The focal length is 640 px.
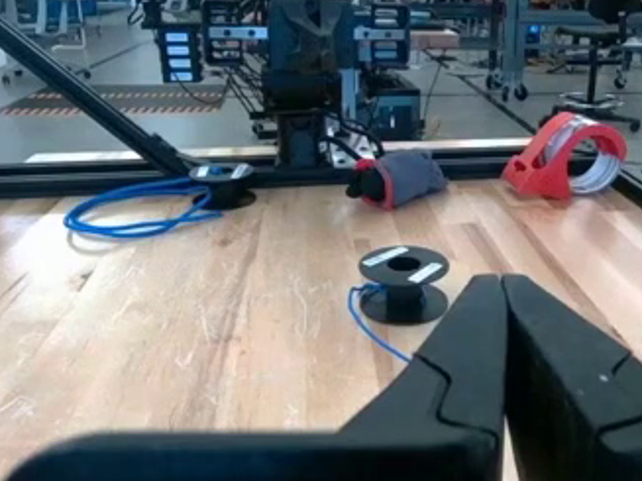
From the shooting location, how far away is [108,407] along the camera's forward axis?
37.5 centimetres

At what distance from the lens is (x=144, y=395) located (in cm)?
38.2

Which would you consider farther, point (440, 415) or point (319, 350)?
point (319, 350)

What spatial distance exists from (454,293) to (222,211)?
0.885 ft

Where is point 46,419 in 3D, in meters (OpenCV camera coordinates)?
(-0.142, 0.094, 0.372)

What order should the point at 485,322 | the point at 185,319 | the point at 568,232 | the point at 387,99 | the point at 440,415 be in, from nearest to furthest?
the point at 440,415 < the point at 485,322 < the point at 185,319 < the point at 568,232 < the point at 387,99

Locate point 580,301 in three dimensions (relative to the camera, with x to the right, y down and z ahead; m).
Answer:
(0.190, 0.045, 0.440)

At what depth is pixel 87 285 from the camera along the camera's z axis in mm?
505

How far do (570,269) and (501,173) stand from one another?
255 mm

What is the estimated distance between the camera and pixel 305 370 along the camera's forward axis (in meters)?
0.390

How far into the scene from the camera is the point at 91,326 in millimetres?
453

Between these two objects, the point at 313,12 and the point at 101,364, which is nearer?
the point at 101,364

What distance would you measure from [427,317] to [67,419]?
219 mm

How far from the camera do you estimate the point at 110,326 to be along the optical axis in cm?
45.1

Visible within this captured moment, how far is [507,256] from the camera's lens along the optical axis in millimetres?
511

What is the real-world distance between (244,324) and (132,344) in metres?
0.069

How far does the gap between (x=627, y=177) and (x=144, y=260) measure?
49.6cm

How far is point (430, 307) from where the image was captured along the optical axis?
443 millimetres

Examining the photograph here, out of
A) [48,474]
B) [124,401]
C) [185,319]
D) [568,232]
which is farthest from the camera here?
[568,232]

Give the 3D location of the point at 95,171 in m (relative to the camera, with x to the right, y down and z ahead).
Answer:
(-0.250, -0.080, 0.769)

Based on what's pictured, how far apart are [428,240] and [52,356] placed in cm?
29.3

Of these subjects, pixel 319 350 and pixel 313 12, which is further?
pixel 313 12

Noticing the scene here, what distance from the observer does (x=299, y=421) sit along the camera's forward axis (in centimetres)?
35.0
